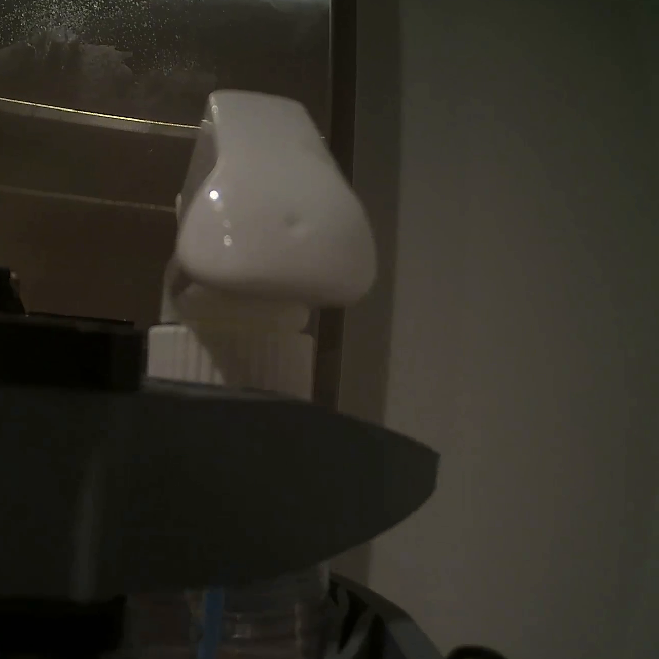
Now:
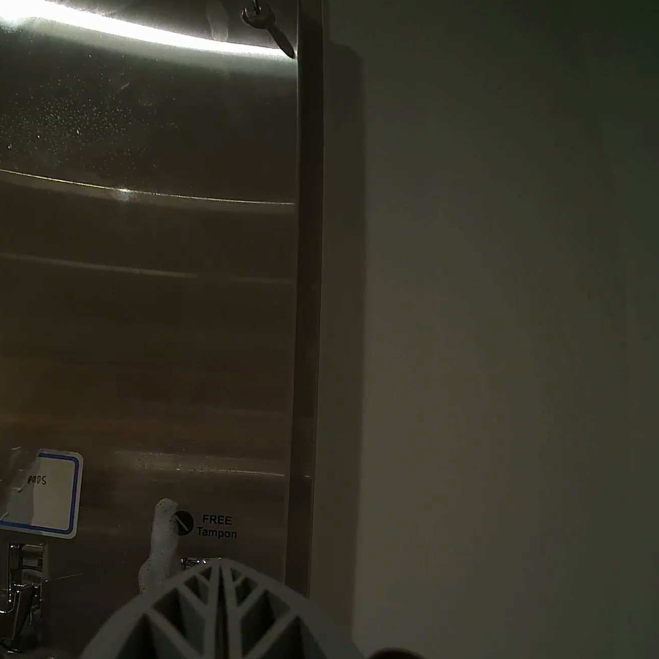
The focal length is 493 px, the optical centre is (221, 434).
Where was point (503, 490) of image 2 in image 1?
[536, 398]
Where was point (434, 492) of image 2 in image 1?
[465, 396]
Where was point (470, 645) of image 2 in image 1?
[494, 558]
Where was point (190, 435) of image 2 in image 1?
hidden
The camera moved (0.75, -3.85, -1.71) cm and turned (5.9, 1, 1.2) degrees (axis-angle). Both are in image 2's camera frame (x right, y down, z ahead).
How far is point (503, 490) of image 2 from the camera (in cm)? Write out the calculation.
In image 1: (536, 398)
Lens distortion: too large to triangulate
Estimated depth ≈ 35.8 cm
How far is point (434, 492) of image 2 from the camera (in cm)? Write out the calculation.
In image 1: (465, 396)
Lens distortion: too large to triangulate
Estimated depth ≈ 36.4 cm
